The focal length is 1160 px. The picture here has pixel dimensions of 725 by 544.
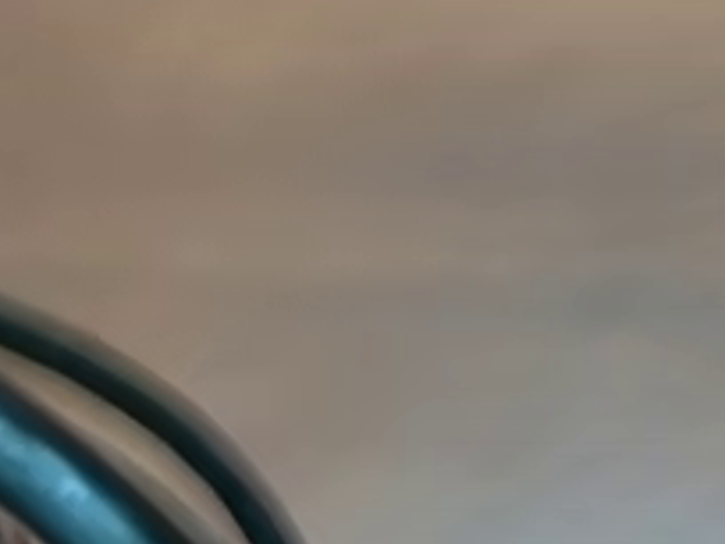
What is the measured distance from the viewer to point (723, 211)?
370 millimetres

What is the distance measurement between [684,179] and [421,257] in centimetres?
9.2

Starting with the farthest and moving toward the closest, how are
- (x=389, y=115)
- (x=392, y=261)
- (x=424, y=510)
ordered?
(x=389, y=115)
(x=392, y=261)
(x=424, y=510)

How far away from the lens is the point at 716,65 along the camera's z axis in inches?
15.91

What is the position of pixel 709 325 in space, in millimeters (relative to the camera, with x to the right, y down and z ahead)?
(107, 16, 350)

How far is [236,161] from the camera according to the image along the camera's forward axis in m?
0.41

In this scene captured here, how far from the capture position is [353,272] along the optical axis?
380mm

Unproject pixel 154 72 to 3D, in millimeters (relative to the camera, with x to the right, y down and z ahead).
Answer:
(-77, -75, 441)

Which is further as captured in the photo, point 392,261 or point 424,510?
point 392,261

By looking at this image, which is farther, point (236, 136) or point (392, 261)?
point (236, 136)

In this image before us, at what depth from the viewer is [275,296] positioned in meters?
0.38

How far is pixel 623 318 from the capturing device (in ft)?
1.17

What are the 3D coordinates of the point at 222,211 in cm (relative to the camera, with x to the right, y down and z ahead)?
(-4.7, -2.1, 40.1)

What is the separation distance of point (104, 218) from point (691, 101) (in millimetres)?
208

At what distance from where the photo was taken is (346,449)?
1.135 feet

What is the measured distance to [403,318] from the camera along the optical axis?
36.8cm

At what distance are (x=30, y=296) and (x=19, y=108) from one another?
0.283 ft

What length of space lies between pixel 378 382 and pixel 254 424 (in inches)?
1.58

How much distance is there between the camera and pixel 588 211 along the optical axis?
37.8 cm

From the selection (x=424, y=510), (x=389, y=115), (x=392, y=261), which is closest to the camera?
(x=424, y=510)

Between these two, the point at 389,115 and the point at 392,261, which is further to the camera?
the point at 389,115

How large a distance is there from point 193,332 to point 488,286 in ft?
0.32

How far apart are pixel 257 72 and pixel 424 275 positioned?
112 millimetres
